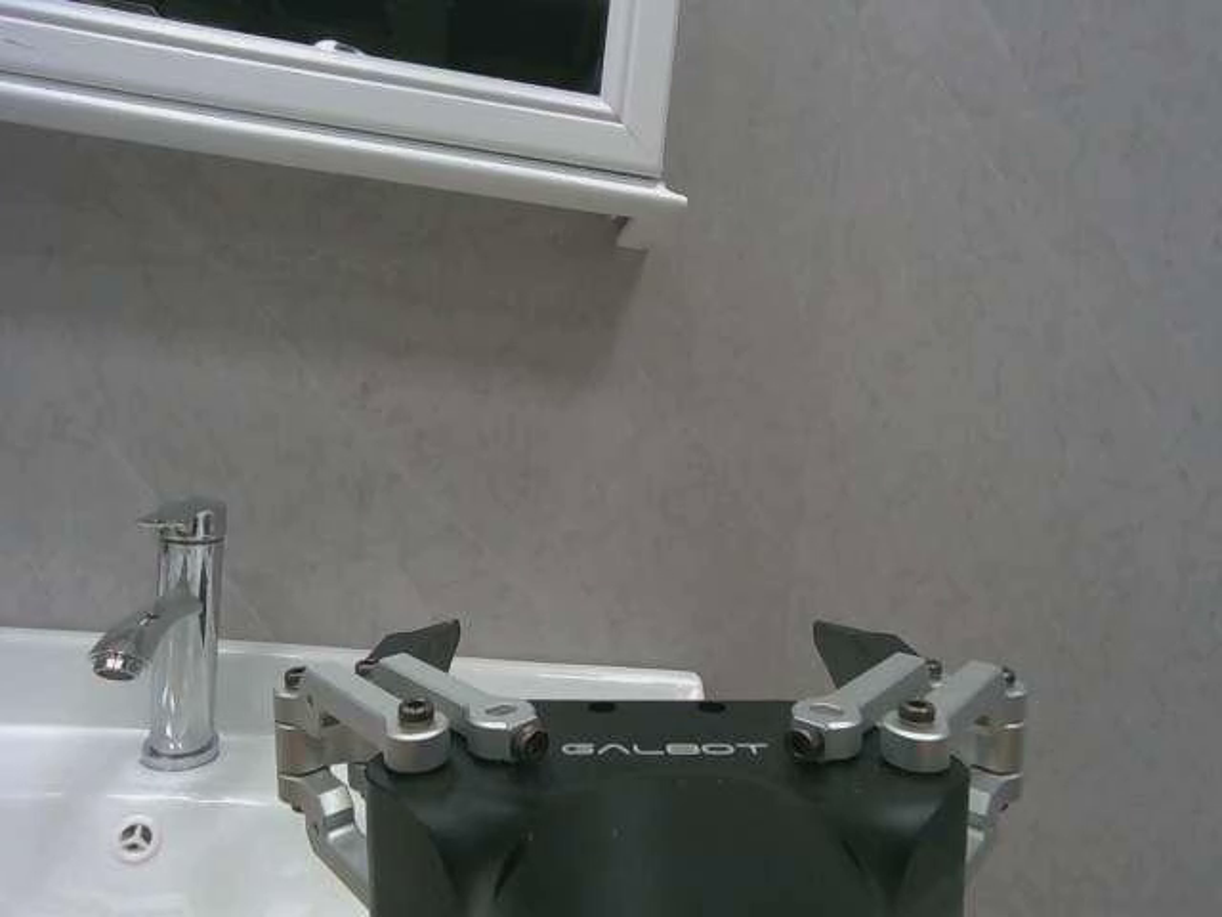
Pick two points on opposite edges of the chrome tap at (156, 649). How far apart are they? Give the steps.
Real size ≈ 19.1 cm
Edges: (152, 766), (161, 506)
Size in pixels = √((161 - 152)² + (766 - 506)²) = 260 px
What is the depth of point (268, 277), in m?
0.600
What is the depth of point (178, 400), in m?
0.596
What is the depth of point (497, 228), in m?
0.624
